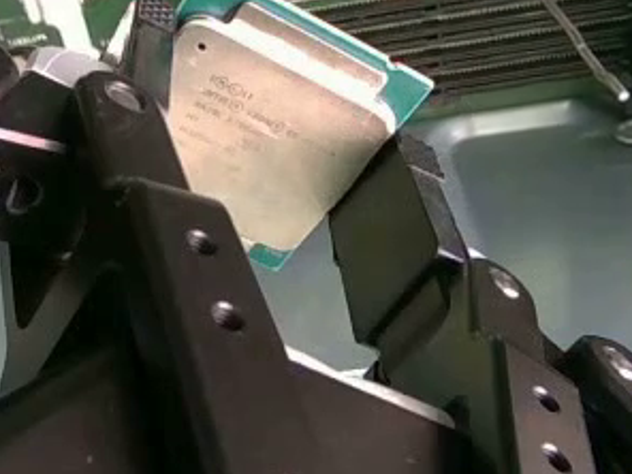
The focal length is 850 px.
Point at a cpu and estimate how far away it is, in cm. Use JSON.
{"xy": [287, 124], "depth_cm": 14.9}
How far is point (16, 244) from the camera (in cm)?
11.6
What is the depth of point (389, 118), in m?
0.148
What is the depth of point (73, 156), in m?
0.111
